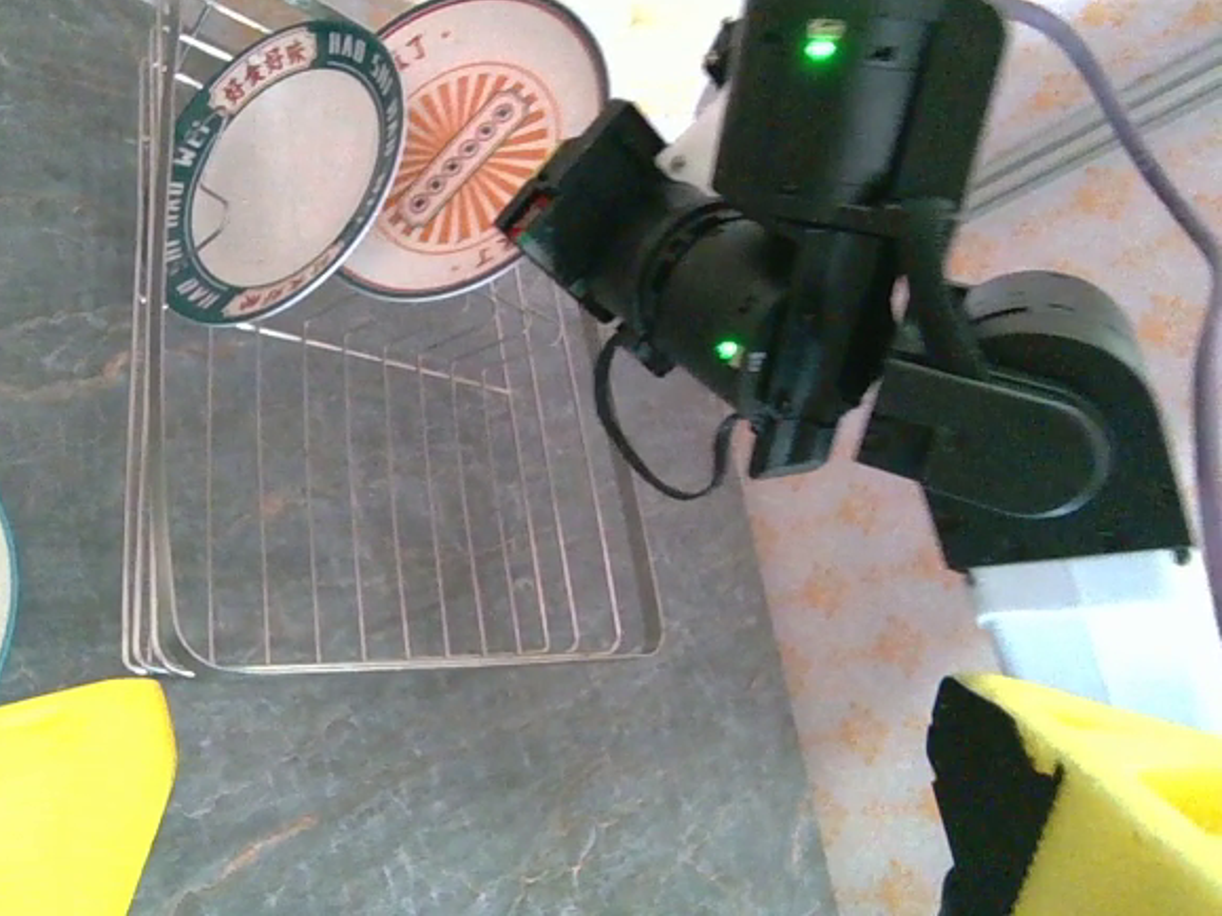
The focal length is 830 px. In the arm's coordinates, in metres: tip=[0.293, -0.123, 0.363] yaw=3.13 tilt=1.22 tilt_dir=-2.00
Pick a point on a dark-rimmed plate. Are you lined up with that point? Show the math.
Dark-rimmed plate: pixel (285, 178)
Where the gripper would land if lowered vertically: left of the image
Offset right in the image ≈ 0.055 m
Offset up in the image ≈ 0.329 m
Image right, in the arm's axes = (cos(yaw), sin(yaw)) = (cos(3.13), sin(3.13)) = (-1.000, 0.012)
Image up, in the arm's axes = (-sin(yaw), cos(yaw)) = (-0.012, -1.000)
Move = offset right × image right + offset up × image up = 0.055 × (-1.000, 0.012) + 0.329 × (-0.012, -1.000) = (-0.059, -0.328) m
Goal = tip + move = (0.293, -0.123) + (-0.059, -0.328) = (0.234, -0.451) m
Length of the move = √((-0.059)² + (-0.328)²) = 0.333 m
Lined up (within 0.02 m)? 0.333 ≥ 0.02, so no
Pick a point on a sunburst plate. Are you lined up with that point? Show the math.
Sunburst plate: pixel (473, 125)
Where the gripper would land if lowered vertically: left of the image
Offset right in the image ≈ 0.110 m
Offset up in the image ≈ 0.344 m
Image right, in the arm's axes = (cos(yaw), sin(yaw)) = (cos(3.13), sin(3.13)) = (-1.000, 0.012)
Image up, in the arm's axes = (-sin(yaw), cos(yaw)) = (-0.012, -1.000)
Move = offset right × image right + offset up × image up = 0.110 × (-1.000, 0.012) + 0.344 × (-0.012, -1.000) = (-0.114, -0.343) m
Goal = tip + move = (0.293, -0.123) + (-0.114, -0.343) = (0.179, -0.466) m
Length of the move = √((-0.114)² + (-0.343)²) = 0.361 m
Lined up (within 0.02 m)? 0.361 ≥ 0.02, so no
